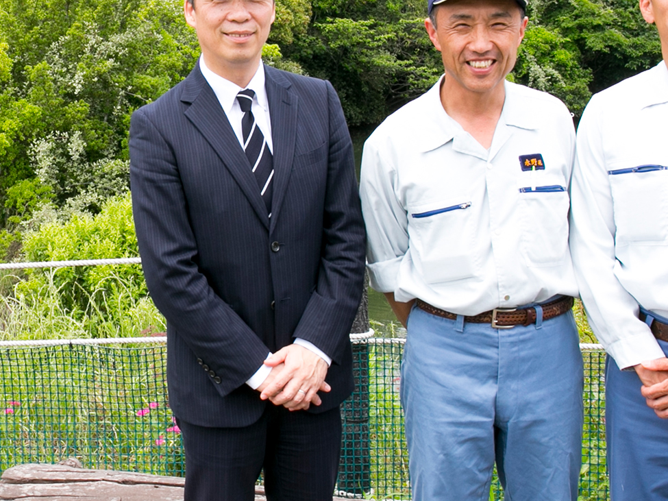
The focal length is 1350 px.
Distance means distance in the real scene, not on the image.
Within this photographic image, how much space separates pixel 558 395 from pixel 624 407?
17cm

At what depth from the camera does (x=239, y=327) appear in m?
3.24

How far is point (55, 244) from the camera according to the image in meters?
12.3

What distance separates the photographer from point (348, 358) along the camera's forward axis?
3496 mm

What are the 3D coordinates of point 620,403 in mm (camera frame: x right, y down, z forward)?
(669, 368, 3369)

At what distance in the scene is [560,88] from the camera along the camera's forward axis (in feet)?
120

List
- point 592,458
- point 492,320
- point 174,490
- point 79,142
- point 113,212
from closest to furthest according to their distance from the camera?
point 492,320
point 174,490
point 592,458
point 113,212
point 79,142

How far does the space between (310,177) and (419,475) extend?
0.78 meters

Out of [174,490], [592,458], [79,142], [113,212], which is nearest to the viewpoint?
[174,490]

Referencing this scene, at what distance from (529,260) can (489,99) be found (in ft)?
1.28

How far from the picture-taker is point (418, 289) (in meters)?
3.35

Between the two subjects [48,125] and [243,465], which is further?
[48,125]

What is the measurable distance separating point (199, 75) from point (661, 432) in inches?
55.0

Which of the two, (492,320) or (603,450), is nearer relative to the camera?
(492,320)

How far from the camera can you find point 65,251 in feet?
39.1

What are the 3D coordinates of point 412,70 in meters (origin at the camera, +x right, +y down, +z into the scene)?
(2.03, -4.87, 38.22)

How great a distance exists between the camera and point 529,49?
36.7 metres

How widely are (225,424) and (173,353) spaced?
23 cm

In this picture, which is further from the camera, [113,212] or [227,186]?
[113,212]

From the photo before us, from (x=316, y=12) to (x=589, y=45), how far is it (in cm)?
743

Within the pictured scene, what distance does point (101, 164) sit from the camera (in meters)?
19.1

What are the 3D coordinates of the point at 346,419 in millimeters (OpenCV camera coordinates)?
(44, 677, 5460)

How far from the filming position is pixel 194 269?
3.27 meters
